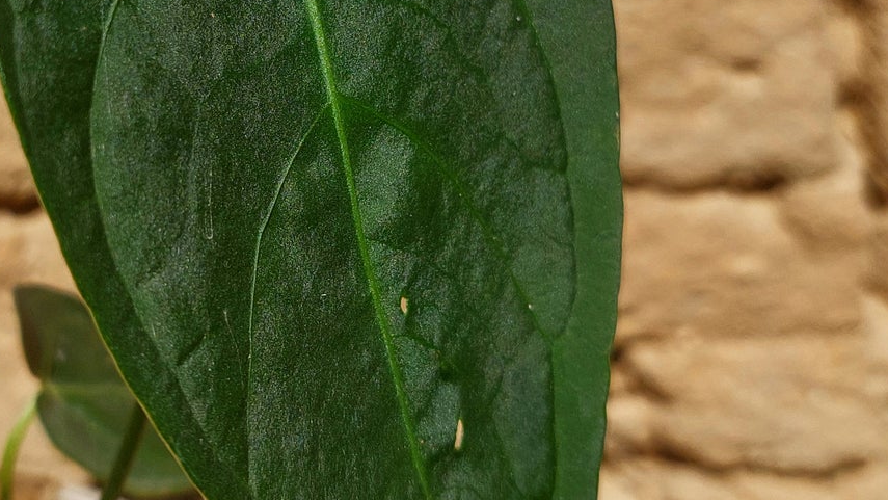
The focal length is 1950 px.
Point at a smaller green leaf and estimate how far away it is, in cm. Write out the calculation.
Position in the image: (86, 393)
Edges: (20, 287), (152, 495)
Apparent size = √((152 - 20)² + (495 - 287)²) = 246 px
True size ≈ 5.1 cm
Depth = focal length · true size / apparent size = 1950 · 5.1 / 246 = 40.4 cm
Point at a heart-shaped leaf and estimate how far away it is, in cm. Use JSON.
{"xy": [318, 127], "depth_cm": 27.9}
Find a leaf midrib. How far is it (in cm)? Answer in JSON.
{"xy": [369, 270], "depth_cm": 27.7}
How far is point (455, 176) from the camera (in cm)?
28.9
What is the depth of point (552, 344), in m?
0.29
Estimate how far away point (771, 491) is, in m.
0.50
